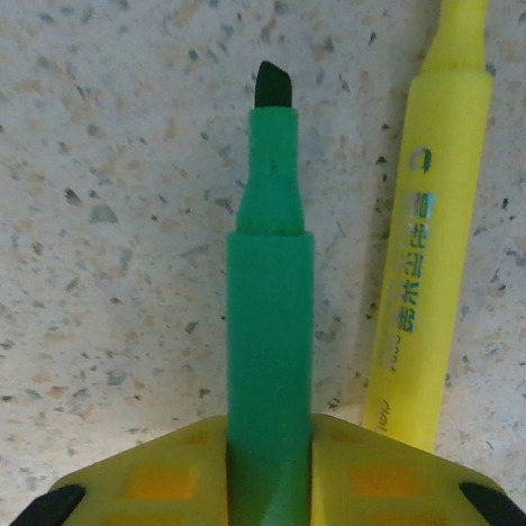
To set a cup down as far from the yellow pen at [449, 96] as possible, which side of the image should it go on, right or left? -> left
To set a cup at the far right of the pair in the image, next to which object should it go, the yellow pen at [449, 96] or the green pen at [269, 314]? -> the yellow pen
